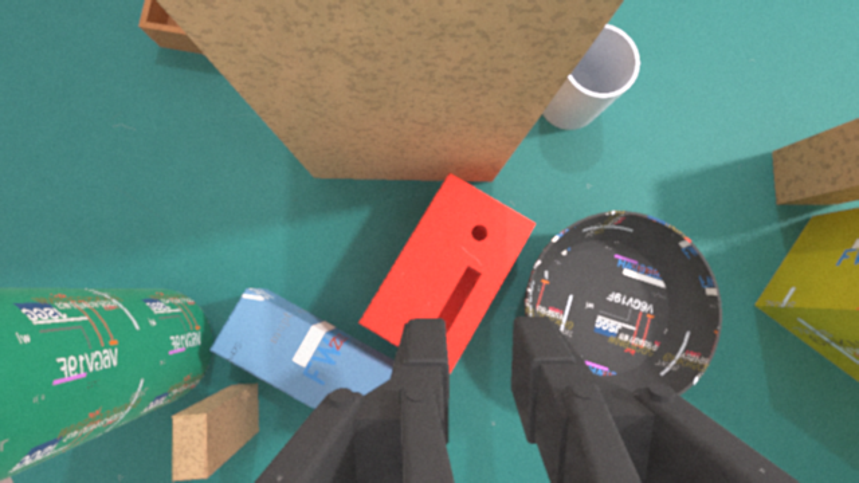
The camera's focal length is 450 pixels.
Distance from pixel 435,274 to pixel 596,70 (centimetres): 13.2
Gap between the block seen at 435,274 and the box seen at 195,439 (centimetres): 5.9
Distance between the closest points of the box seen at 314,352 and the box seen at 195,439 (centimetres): 1.1
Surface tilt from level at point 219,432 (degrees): 90
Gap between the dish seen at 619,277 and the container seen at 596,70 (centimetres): 4.7
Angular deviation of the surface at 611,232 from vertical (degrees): 32
